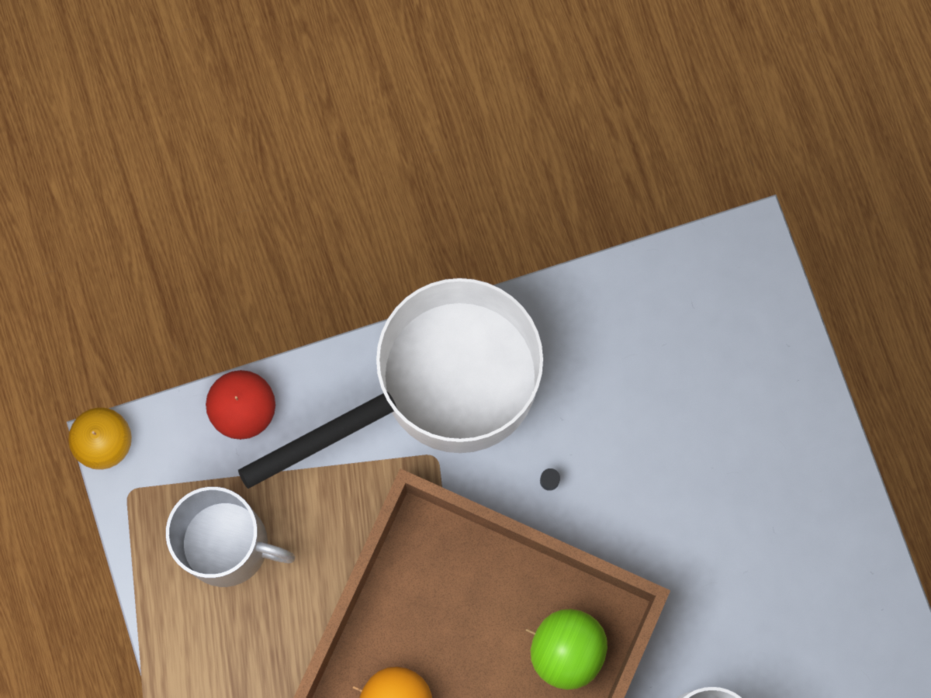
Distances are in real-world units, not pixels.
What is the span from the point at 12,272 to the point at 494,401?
1.089 metres

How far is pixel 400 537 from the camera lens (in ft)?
6.910

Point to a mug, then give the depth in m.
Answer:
(219, 537), 2.105 m

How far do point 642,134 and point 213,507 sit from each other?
1.140 m

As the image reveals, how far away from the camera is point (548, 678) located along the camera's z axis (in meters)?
2.021

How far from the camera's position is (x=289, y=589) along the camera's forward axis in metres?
2.098

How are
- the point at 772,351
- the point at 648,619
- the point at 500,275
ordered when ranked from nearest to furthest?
1. the point at 648,619
2. the point at 772,351
3. the point at 500,275

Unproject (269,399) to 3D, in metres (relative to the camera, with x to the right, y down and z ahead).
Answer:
(-0.204, 0.052, 2.088)

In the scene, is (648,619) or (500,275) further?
(500,275)

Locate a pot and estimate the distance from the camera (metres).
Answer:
(440, 374), 2.140 metres

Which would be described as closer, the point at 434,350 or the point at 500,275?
the point at 434,350

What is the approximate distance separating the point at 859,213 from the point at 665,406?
0.951 metres

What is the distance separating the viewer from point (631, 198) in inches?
117.23

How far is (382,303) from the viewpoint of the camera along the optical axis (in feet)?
9.663

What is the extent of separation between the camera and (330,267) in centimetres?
295.6

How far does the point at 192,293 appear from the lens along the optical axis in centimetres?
294.8

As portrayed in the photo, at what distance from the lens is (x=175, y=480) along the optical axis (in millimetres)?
2121

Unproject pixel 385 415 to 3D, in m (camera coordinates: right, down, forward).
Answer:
(-0.082, 0.068, 2.047)
